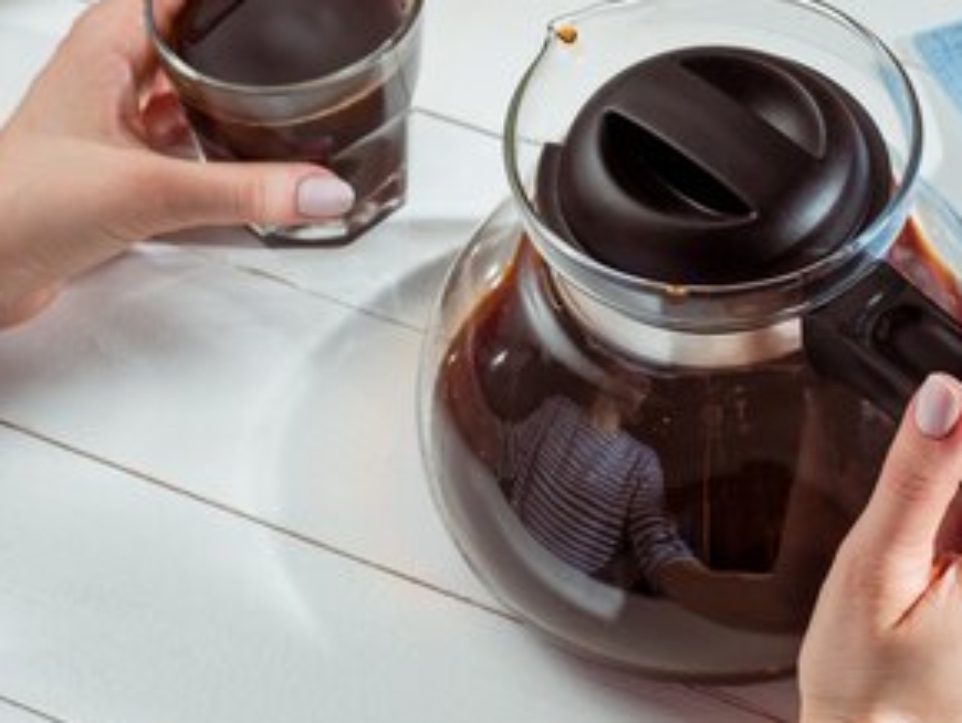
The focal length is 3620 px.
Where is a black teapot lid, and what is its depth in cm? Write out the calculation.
Location: (714, 167)
Opposite edges: (539, 180), (887, 157)
Size in the image = √((887 − 539)² + (180 − 157)²) = 349 px
Real size ≈ 8.8 cm
Depth = focal length × real size / size in the image = 3620 × 8.8 / 349 = 91.3 cm
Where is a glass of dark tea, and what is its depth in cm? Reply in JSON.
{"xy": [296, 44], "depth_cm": 106.5}
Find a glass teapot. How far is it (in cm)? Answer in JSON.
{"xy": [701, 329], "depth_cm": 92.4}
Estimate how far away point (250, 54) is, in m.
1.06
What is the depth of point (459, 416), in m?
1.00
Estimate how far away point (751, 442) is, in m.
0.95
